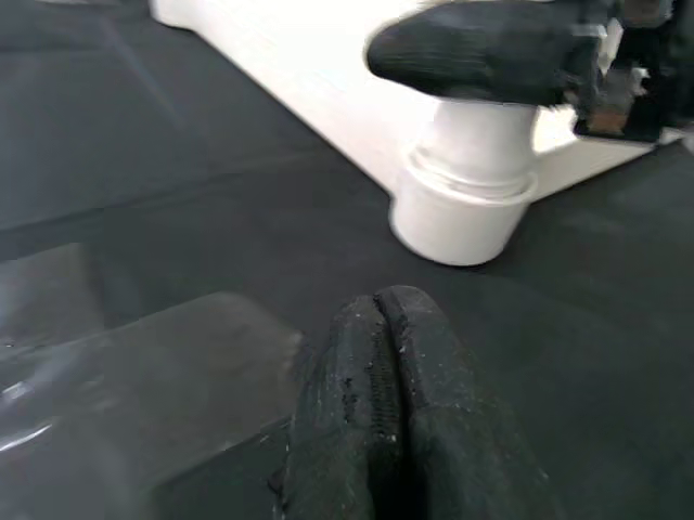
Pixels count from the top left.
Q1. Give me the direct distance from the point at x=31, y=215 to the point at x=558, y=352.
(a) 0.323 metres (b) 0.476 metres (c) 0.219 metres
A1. c

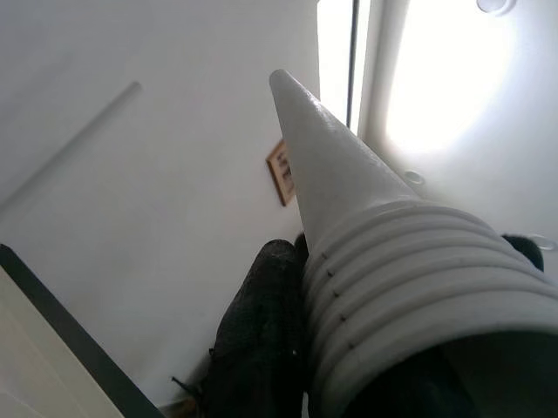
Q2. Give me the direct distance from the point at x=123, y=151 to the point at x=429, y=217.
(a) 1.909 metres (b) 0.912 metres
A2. b

